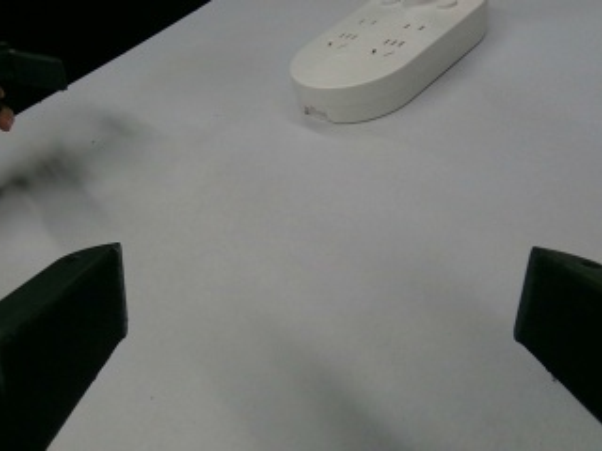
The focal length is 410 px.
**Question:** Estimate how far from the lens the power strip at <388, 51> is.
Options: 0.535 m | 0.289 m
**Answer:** 0.289 m

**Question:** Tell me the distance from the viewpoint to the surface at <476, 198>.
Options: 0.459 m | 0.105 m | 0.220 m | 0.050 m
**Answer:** 0.220 m

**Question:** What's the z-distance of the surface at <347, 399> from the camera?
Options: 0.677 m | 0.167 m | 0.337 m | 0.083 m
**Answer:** 0.167 m

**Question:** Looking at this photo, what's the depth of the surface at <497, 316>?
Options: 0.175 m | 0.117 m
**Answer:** 0.175 m

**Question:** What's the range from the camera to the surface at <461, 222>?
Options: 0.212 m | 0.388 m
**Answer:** 0.212 m

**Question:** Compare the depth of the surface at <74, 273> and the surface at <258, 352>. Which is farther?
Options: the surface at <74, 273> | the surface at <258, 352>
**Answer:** the surface at <258, 352>

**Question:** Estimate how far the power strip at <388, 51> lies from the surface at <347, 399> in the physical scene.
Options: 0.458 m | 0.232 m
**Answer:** 0.232 m

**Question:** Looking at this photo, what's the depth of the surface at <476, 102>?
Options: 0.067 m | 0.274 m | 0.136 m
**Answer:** 0.274 m

